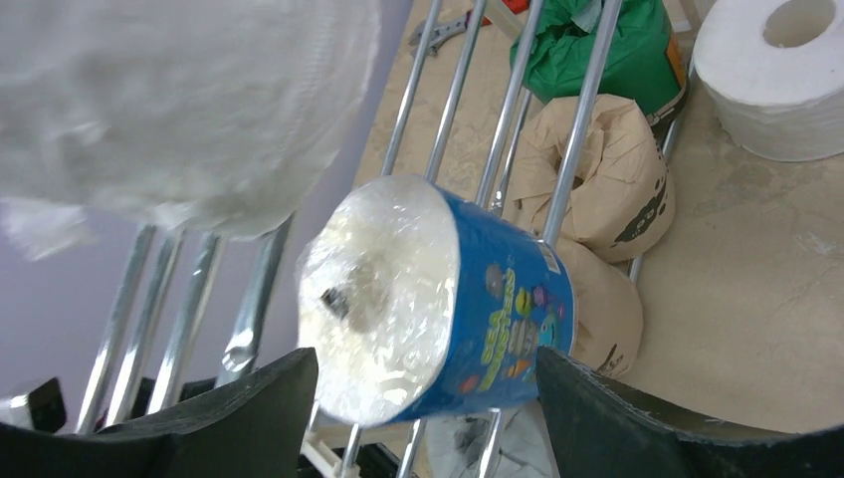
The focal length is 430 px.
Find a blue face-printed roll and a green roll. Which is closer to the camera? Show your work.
Blue face-printed roll: at (438, 296), depth ≈ 16.5 cm
Green roll: at (643, 79), depth ≈ 32.3 cm
Comparison: 16.5 < 32.3
Closer to the camera: blue face-printed roll
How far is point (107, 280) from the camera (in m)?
0.567
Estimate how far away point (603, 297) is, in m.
0.279
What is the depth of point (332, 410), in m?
0.186
